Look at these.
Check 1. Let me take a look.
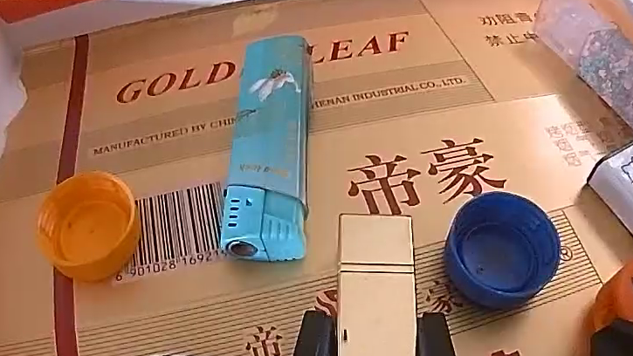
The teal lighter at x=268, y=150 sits 15 centimeters from the camera.
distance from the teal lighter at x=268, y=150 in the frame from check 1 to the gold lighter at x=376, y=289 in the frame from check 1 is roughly 5 centimeters
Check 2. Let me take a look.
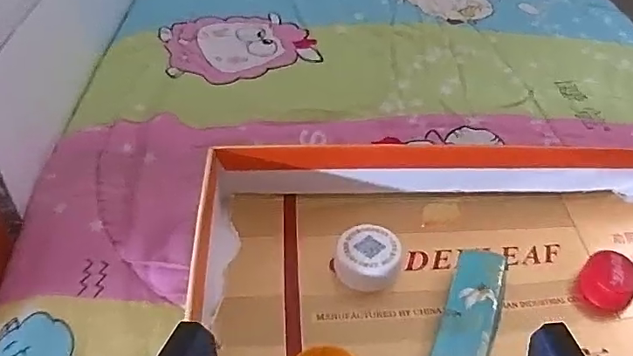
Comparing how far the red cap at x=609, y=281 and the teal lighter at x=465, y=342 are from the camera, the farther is the red cap.
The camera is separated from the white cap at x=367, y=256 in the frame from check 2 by 23 centimeters.
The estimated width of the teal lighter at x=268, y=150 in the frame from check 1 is 2 centimeters.
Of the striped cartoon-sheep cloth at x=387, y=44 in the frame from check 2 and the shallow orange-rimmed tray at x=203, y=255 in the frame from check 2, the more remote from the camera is the striped cartoon-sheep cloth.
